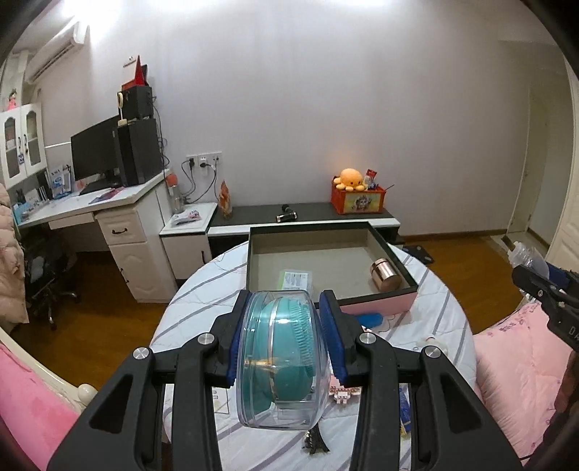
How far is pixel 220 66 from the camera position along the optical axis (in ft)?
3.37

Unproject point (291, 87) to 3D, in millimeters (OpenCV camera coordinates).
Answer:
(46, -928, 1149)

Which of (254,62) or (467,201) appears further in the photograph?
(467,201)

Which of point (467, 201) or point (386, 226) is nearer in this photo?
point (386, 226)

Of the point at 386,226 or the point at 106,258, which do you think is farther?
the point at 106,258

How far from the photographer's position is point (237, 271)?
448mm

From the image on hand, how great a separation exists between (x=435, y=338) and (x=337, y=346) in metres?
0.33

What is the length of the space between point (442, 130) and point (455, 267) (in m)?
1.14

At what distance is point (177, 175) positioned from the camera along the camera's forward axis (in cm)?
134.9

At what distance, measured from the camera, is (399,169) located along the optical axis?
1.47 m

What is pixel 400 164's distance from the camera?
1453 millimetres

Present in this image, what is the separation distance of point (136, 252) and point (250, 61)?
1294 millimetres

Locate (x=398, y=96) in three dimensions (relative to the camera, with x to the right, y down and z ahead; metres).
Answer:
(0.807, -0.999, 1.186)

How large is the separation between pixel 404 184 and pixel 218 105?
1461 millimetres

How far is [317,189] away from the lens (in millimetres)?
1511

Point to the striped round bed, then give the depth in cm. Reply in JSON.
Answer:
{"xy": [195, 304], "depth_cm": 36.4}

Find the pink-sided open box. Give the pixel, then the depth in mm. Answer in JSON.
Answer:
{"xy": [376, 308], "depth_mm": 319}

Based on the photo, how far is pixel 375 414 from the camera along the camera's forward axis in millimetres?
41

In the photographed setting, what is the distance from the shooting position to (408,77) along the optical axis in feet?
3.62
